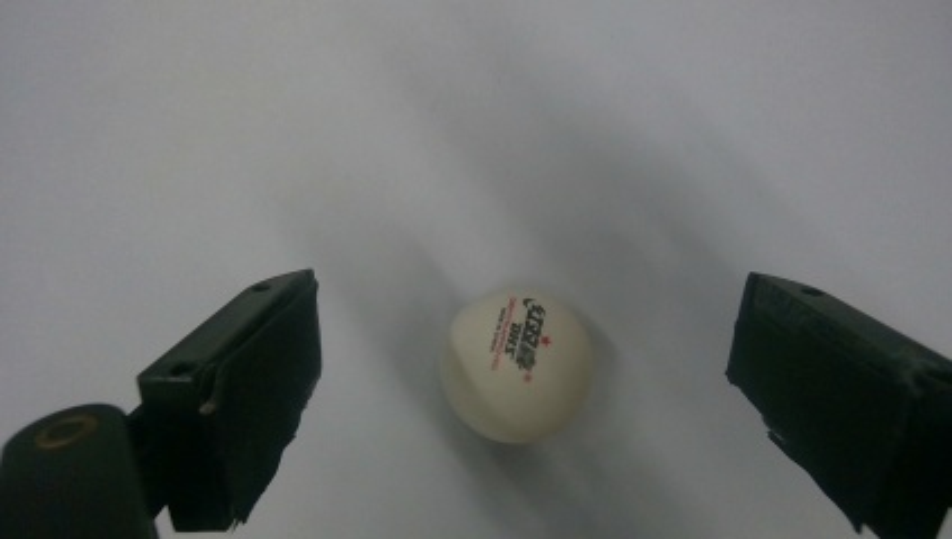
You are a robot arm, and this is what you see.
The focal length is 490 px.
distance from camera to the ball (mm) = 110
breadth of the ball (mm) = 37
